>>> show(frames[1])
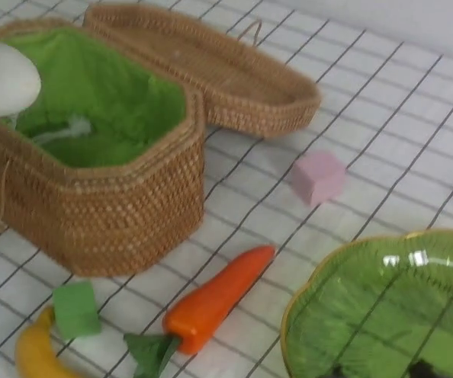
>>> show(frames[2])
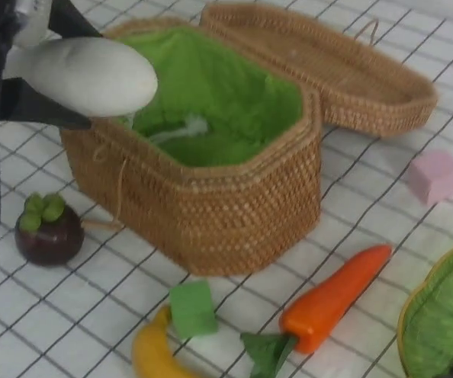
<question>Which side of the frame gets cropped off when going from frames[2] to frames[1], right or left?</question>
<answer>Left.</answer>
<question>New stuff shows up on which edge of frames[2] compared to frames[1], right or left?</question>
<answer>Left.</answer>
